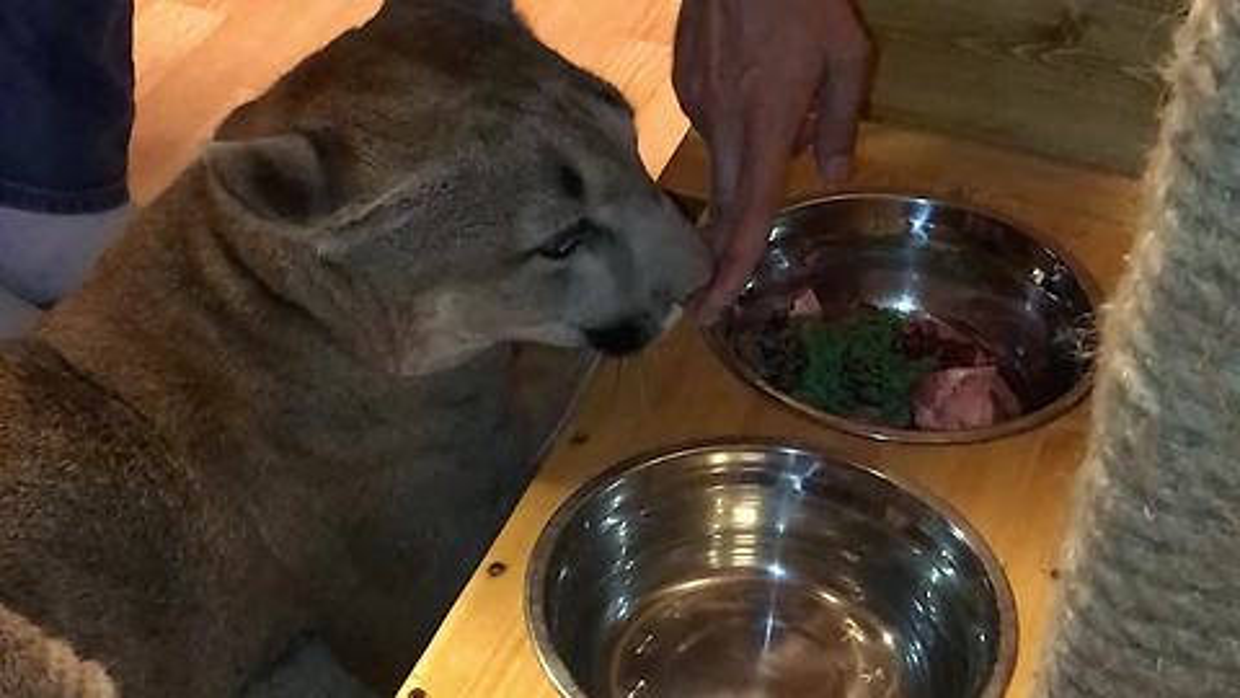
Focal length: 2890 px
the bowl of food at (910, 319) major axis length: 0.23m
